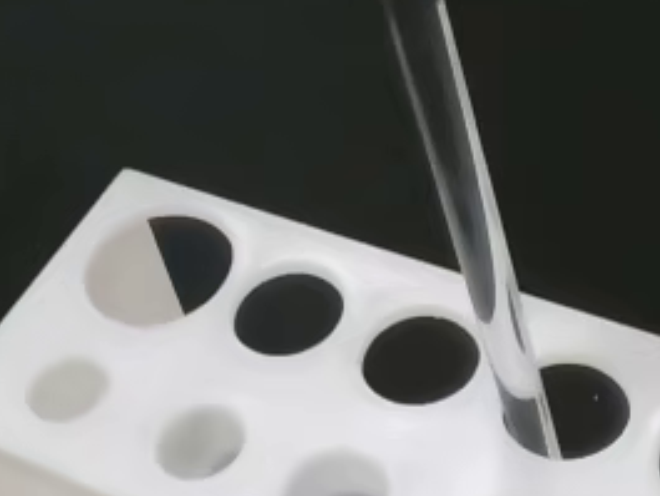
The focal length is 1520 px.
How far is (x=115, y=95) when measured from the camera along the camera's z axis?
0.482 metres

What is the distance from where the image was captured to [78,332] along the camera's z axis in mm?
300

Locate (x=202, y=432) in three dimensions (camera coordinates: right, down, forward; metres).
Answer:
(-0.024, 0.035, 0.285)

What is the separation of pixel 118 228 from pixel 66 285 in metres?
0.018

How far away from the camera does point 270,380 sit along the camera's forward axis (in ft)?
0.933

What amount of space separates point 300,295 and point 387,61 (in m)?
0.177

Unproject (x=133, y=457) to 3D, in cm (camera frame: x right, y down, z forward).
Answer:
(-3.6, 3.9, 27.8)

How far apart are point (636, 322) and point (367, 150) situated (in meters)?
0.100

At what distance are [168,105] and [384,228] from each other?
0.090m

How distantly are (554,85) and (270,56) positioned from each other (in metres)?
0.091

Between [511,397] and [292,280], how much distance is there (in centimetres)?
7.1

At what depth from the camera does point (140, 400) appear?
11.28 inches

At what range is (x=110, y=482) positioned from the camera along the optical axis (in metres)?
0.275

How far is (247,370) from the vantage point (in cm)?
28.7

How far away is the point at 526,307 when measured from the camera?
28.6 cm

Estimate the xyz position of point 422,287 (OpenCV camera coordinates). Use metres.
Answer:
(0.018, 0.008, 0.294)

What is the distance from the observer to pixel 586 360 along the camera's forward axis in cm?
27.6

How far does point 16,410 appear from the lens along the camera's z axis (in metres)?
0.290
